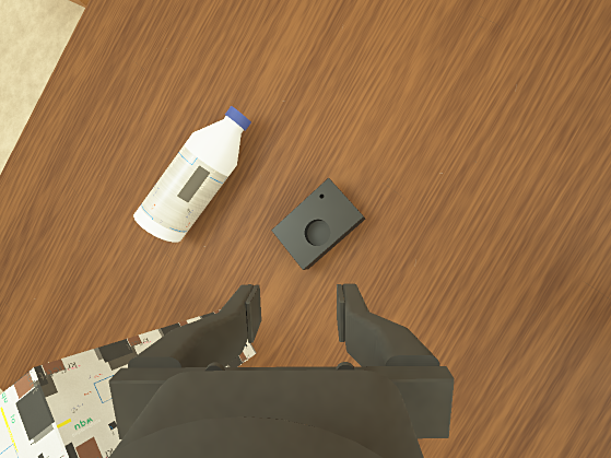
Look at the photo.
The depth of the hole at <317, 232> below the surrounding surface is 0.5 inches.
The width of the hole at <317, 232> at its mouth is 1.2 inches.
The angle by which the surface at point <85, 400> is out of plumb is 0 degrees.
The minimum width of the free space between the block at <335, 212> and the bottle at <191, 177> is 3.6 inches.
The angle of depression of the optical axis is 73 degrees.
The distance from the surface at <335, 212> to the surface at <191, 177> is 6.8 inches.
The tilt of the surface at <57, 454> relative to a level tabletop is 0 degrees.
